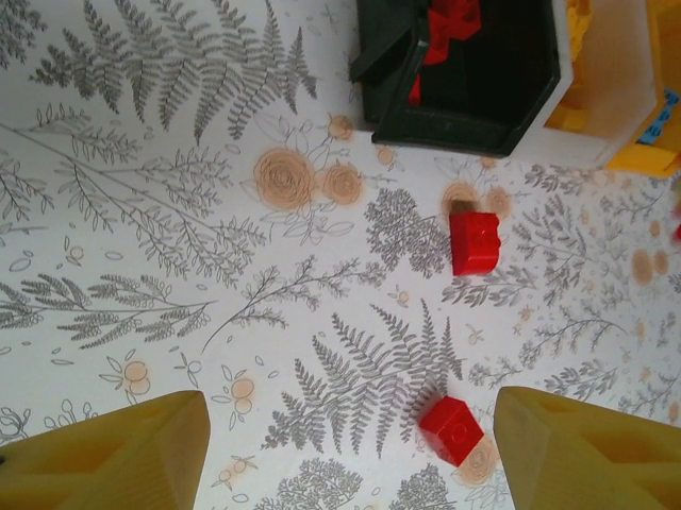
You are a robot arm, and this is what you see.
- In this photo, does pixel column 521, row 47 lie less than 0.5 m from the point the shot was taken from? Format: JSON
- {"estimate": true}
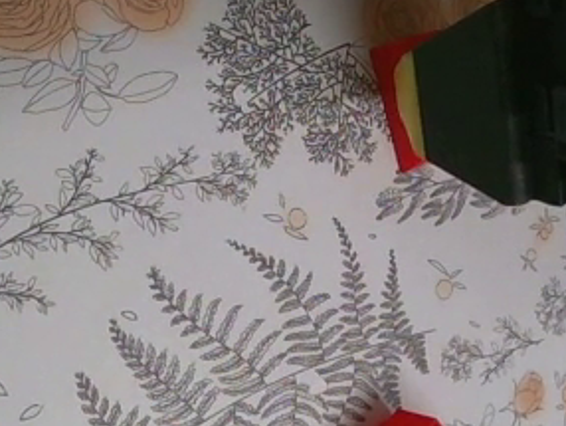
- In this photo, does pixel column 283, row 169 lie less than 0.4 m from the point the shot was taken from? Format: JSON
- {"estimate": true}
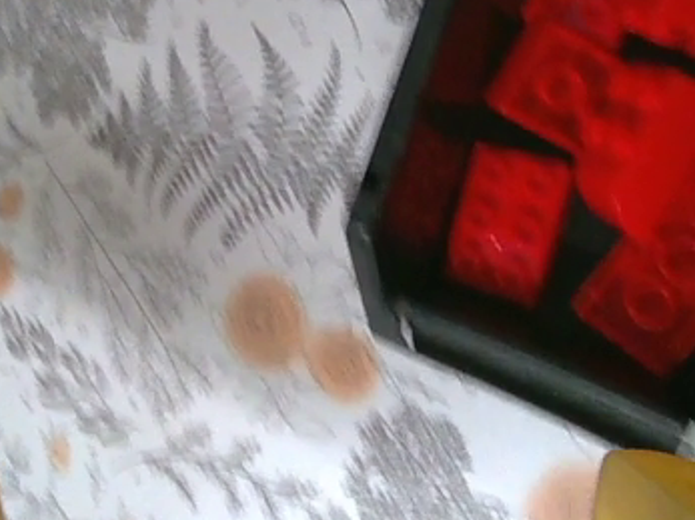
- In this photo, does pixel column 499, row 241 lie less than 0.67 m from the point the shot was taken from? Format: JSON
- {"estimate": true}
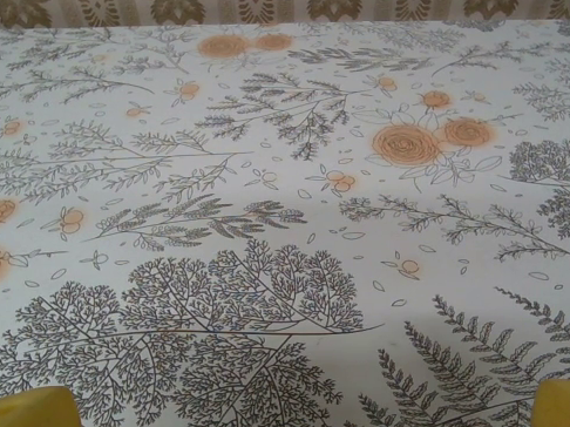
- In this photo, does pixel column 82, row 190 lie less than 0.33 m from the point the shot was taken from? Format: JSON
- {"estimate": true}
